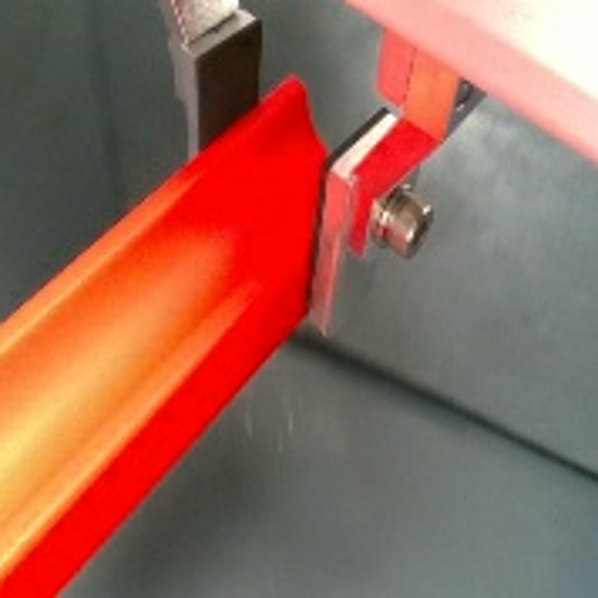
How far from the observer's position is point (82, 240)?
311 mm

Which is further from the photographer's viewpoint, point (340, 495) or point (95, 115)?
point (95, 115)

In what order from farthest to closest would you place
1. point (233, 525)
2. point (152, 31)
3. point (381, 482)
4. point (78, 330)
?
point (152, 31) > point (381, 482) > point (233, 525) > point (78, 330)

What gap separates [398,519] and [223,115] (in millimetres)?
202

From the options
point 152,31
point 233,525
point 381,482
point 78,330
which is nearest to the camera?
point 78,330

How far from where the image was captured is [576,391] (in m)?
0.305

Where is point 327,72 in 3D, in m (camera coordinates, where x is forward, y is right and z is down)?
(0.310, 0.015, -0.097)

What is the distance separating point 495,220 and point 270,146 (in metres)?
0.182

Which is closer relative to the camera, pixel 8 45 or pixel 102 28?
pixel 8 45

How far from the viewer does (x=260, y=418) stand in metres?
0.305

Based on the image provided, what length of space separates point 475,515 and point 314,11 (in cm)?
23.0

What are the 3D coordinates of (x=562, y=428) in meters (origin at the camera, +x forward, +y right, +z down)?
(0.307, 0.147, 0.055)

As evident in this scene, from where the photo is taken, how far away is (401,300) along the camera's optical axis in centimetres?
31.4

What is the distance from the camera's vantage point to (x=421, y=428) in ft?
1.039

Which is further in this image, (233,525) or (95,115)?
(95,115)

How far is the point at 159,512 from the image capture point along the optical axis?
10.74 inches

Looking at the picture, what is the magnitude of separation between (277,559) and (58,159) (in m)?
0.212

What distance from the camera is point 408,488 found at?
0.298 metres

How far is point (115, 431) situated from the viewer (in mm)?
127

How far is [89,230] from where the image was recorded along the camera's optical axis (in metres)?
0.315

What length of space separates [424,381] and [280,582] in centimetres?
12.1

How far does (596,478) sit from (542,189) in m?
0.130

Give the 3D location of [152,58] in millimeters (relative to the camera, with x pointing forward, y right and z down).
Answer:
(324, -91, -111)
